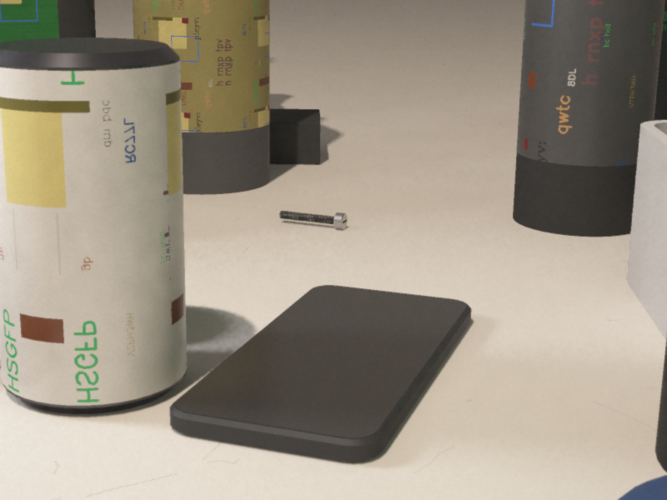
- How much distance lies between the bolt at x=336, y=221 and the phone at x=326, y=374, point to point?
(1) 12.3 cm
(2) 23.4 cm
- (2) 23.4 cm
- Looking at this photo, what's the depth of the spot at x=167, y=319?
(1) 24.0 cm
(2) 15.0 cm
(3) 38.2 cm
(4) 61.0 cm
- (3) 38.2 cm
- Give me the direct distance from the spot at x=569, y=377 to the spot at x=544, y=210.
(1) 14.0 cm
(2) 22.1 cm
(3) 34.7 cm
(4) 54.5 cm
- (2) 22.1 cm
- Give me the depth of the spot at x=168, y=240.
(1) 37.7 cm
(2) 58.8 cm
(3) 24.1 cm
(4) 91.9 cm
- (1) 37.7 cm
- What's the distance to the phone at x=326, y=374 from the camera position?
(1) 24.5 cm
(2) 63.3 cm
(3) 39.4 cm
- (3) 39.4 cm
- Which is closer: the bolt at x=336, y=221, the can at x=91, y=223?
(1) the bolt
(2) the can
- (2) the can
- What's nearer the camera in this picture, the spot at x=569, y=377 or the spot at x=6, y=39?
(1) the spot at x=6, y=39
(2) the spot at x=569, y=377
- (2) the spot at x=569, y=377
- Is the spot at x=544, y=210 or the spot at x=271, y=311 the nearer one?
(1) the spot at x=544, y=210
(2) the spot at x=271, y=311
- (2) the spot at x=271, y=311
